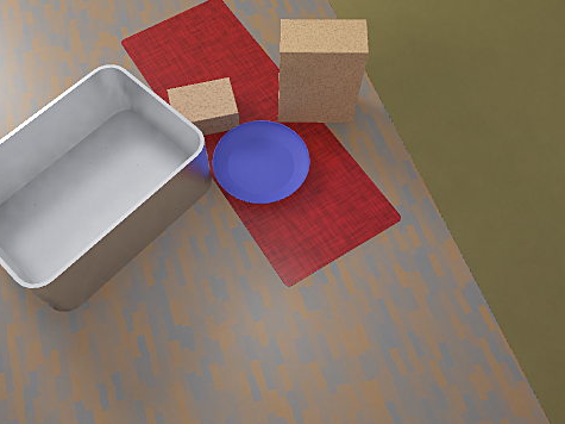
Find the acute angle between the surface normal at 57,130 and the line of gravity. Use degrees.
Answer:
90
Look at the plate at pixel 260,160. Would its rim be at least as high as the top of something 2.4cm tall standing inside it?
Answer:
no
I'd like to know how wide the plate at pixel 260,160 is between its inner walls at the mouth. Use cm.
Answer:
15.2
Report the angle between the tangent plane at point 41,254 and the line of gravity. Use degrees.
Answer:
90
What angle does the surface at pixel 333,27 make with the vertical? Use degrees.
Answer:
90
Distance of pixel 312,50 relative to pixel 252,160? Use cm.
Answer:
19.2
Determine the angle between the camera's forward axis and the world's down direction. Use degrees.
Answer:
28
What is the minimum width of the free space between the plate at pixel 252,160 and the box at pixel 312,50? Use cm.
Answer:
1.4
